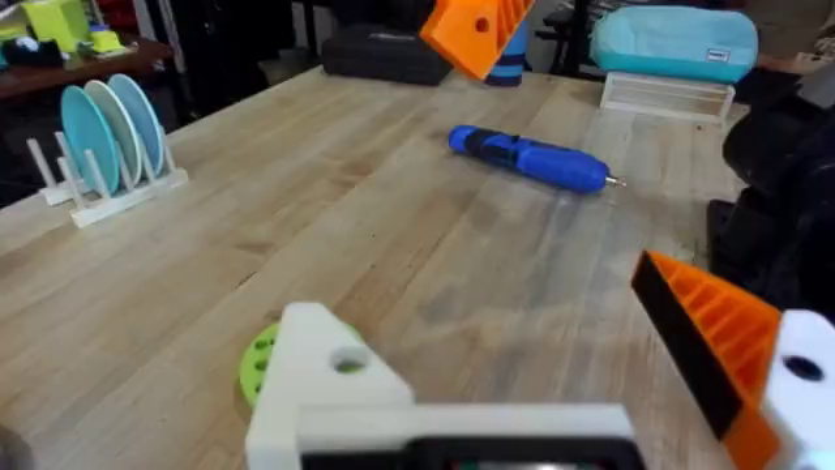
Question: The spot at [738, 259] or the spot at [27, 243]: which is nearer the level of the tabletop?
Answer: The spot at [27, 243].

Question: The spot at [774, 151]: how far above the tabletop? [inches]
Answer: Approx. 5.4 inches.

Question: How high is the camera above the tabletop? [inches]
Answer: Approx. 11.3 inches.

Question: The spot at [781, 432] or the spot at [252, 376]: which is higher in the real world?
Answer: The spot at [781, 432].

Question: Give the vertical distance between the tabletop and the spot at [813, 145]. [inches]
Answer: Approx. 5.9 inches.

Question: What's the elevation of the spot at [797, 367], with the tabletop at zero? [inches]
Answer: Approx. 8.5 inches.

